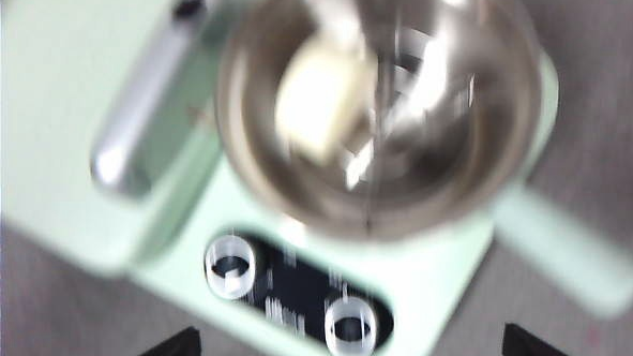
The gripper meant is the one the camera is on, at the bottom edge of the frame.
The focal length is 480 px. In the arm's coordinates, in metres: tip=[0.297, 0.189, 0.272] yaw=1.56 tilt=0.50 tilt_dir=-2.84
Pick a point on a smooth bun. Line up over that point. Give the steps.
Smooth bun: at (322, 92)
Going straight down, the gripper lands at: (398, 302)
Gap right in the picture ≈ -0.033 m
Gap up in the picture ≈ 0.108 m
Picture right, in the arm's axes = (cos(yaw), sin(yaw)) = (cos(1.56), sin(1.56)) = (0.011, 1.000)
Picture up, in the arm's axes = (-sin(yaw), cos(yaw)) = (-1.000, 0.011)
Move = gap right × picture right + gap up × picture up = -0.033 × (0.011, 1.000) + 0.108 × (-1.000, 0.011) = (-0.108, -0.032) m
Goal = tip + move = (0.297, 0.189) + (-0.108, -0.032) = (0.189, 0.157) m
Length of the move = √((-0.108)² + (-0.032)²) = 0.113 m
Lined up before the move (within 0.02 m)? 0.113 ≥ 0.02, so no
